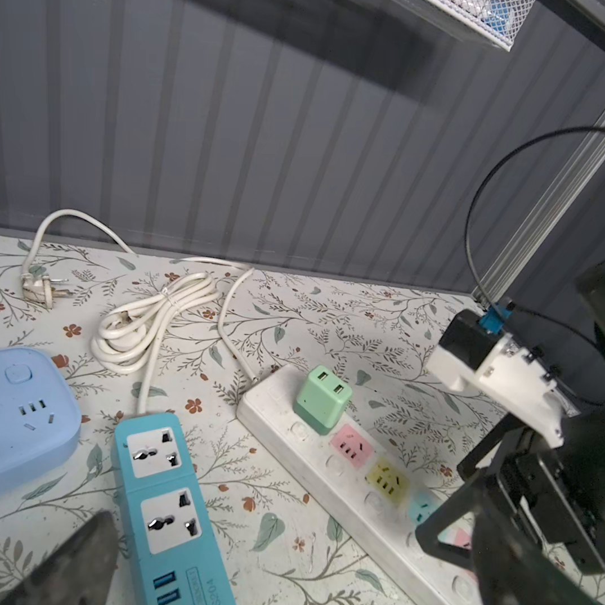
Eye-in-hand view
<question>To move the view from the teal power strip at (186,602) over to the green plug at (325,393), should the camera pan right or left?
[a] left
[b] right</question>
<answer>[b]</answer>
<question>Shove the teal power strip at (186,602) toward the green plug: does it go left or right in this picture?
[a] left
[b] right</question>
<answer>[b]</answer>
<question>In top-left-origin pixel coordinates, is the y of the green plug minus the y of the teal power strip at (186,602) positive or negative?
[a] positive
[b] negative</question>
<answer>[b]</answer>
